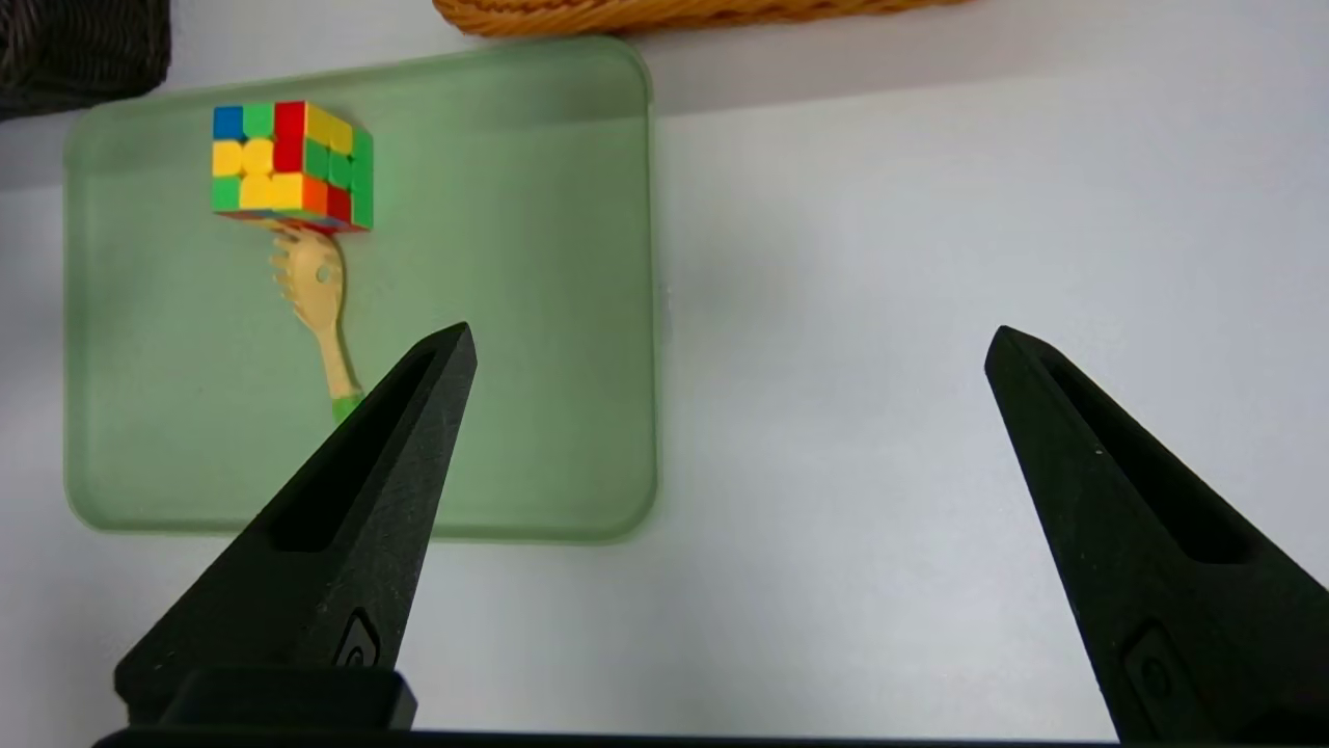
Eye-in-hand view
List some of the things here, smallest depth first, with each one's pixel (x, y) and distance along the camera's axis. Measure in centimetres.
- colorful puzzle cube: [294, 163], 33.6 cm
- green tray: [513, 183], 37.2 cm
- wooden spaghetti spoon: [310, 272], 38.6 cm

